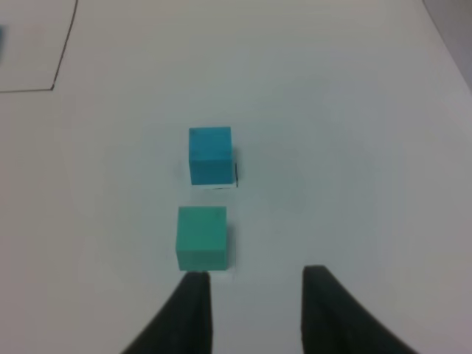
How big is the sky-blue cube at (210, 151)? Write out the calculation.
Actual size ≈ 5.5 cm
Endpoints: (210, 128), (211, 184)
Size in the image = √((211 − 210)² + (184 − 128)²) = 56 px
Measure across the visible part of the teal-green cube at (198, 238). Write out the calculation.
Actual size ≈ 4.0 cm
Endpoints: (177, 238), (226, 238)
Size in the image = 226 − 177 = 49 px
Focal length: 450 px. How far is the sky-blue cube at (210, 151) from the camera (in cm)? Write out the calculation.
Distance from the camera = focal length × actual size ÷ size in the image = 450 × 5.5 ÷ 56 = 44.2 cm
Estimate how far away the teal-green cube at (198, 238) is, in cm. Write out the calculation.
Distance from the camera = focal length × actual size ÷ size in the image = 450 × 4.0 ÷ 49 = 36.7 cm
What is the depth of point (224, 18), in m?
0.618
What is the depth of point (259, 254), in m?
0.396
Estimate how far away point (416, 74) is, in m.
0.555
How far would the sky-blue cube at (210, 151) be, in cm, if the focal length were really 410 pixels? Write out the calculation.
Distance from the camera = focal length × actual size ÷ size in the image = 410 × 5.5 ÷ 56 = 40.3 cm
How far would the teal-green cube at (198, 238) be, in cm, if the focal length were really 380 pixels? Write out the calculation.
Distance from the camera = focal length × actual size ÷ size in the image = 380 × 4.0 ÷ 49 = 31.0 cm
